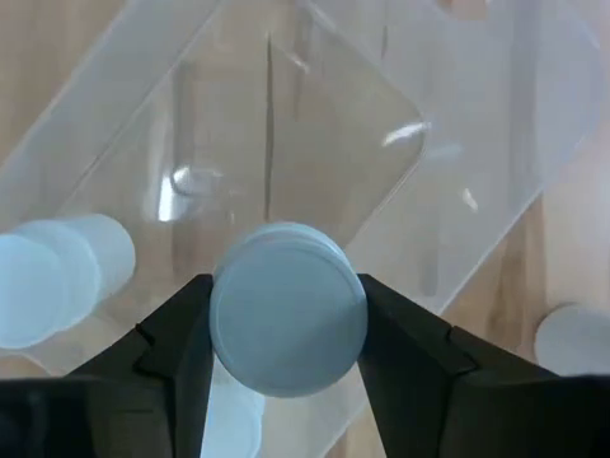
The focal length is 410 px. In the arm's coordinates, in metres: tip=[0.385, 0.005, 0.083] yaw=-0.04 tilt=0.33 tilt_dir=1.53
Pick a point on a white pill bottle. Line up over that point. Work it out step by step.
White pill bottle: pixel (290, 326)
Going straight down, the gripper lands at: (292, 300)
Gap right in the image ≈ -0.003 m
Gap up in the image ≈ -0.002 m
Image right, in the arm's axes = (cos(yaw), sin(yaw)) = (cos(-0.04), sin(-0.04)) = (0.999, -0.040)
Image up, in the arm's axes = (-sin(yaw), cos(yaw)) = (0.040, 0.999)
Move = gap right · image right + gap up · image up = -0.003 · (0.999, -0.040) + (-0.002) · (0.040, 0.999) = (-0.003, -0.002) m
Target = tip + move = (0.385, 0.005) + (-0.003, -0.002) = (0.382, 0.003) m
Distance to move = √((-0.003)² + (-0.002)²) = 0.004 m
Lined up already (within 0.02 m)? 0.004 < 0.02, so yes
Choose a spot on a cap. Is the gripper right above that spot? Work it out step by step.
Cap: pixel (226, 342)
Going straight down, the gripper lands at: (292, 300)
Gap right in the image ≈ -0.017 m
Gap up in the image ≈ -0.006 m
Image right, in the arm's axes = (cos(yaw), sin(yaw)) = (cos(-0.04), sin(-0.04)) = (0.999, -0.040)
Image up, in the arm's axes = (-sin(yaw), cos(yaw)) = (0.040, 0.999)
Move = gap right · image right + gap up · image up = -0.017 · (0.999, -0.040) + (-0.006) · (0.040, 0.999) = (-0.017, -0.005) m
Target = tip + move = (0.385, 0.005) + (-0.017, -0.005) = (0.368, 0.000) m
Distance to move = √((-0.017)² + (-0.005)²) = 0.018 m
Lined up (within 0.02 m)? 0.018 < 0.02, so yes
